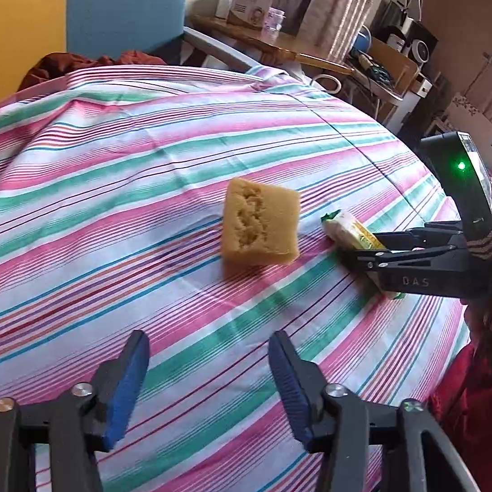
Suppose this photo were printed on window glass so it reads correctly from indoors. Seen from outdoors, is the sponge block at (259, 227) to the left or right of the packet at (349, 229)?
right

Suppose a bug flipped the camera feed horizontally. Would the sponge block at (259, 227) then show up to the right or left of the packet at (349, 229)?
right

